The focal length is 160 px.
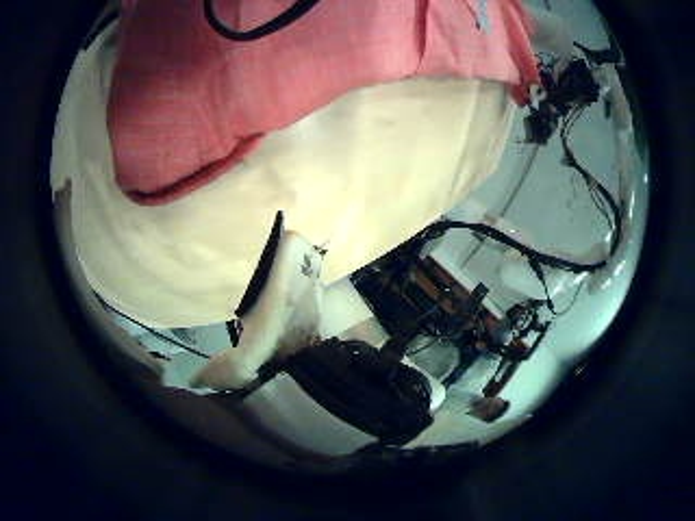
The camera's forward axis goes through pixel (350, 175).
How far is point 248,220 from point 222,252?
0.043 metres

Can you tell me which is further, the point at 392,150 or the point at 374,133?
the point at 392,150

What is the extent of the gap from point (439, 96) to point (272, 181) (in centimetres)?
18.1

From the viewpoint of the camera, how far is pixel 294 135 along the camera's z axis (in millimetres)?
98

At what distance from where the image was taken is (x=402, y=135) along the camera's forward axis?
0.151 m

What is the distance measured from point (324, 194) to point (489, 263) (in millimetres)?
1715

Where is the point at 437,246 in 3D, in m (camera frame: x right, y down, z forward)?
(0.917, 0.739, 1.514)

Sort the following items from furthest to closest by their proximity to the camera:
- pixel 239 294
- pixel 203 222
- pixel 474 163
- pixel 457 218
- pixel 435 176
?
1. pixel 457 218
2. pixel 474 163
3. pixel 435 176
4. pixel 239 294
5. pixel 203 222

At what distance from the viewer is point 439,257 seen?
1.519 metres

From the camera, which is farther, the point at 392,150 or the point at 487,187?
the point at 487,187

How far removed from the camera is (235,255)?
0.113 m

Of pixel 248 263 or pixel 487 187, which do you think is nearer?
pixel 248 263

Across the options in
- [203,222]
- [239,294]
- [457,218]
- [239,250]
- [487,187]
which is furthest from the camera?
[487,187]

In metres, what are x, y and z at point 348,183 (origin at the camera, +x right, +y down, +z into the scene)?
(-0.001, 0.007, 0.143)

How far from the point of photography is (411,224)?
0.273 m

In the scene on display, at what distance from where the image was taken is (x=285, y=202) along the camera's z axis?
118 mm

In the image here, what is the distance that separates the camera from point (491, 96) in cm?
23.8

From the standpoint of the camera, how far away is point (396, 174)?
0.176 metres

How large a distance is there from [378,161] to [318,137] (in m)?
0.066

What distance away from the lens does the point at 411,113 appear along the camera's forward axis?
14.4 cm

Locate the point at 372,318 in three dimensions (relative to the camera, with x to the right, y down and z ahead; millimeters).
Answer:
(35, 222, 203)

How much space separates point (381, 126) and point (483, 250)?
1632mm
